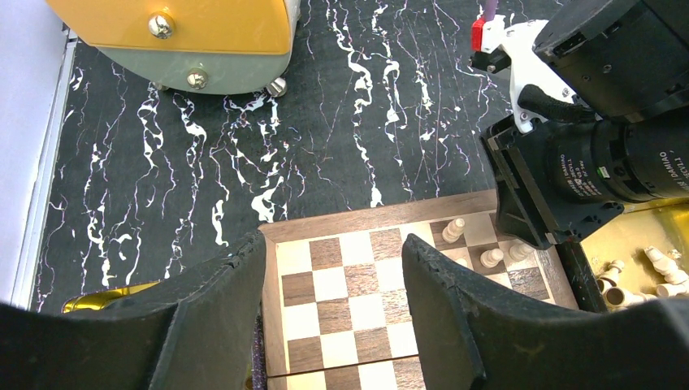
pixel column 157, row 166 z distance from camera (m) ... 0.421
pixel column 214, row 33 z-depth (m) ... 0.330
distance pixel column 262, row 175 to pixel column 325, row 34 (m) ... 0.223
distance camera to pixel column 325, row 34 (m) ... 0.481
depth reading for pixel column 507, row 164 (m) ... 0.250
